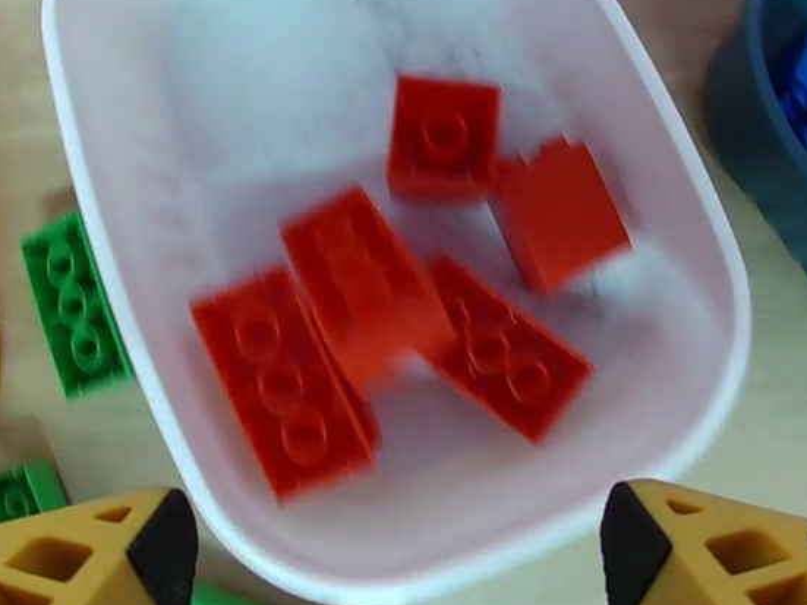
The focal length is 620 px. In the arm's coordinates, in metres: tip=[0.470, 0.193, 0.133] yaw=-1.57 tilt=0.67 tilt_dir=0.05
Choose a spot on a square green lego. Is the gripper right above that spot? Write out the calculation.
Square green lego: at (75, 314)
Going straight down, the gripper lands at: (411, 422)
Error right in the image ≈ -0.123 m
Error up in the image ≈ 0.036 m
Image right, in the arm's axes = (cos(yaw), sin(yaw)) = (cos(-1.57), sin(-1.57)) = (0.001, -1.000)
Image up, in the arm's axes = (-sin(yaw), cos(yaw)) = (1.000, 0.001)
Move = error right * image right + error up * image up = -0.123 * (0.001, -1.000) + 0.036 * (1.000, 0.001) = (0.036, 0.123) m
Target = tip + move = (0.470, 0.193) + (0.036, 0.123) = (0.506, 0.316) m
Length of the move = sqrt(0.036^2 + 0.123^2) = 0.128 m
Lined up (within 0.02 m)? 0.128 >= 0.02, so no
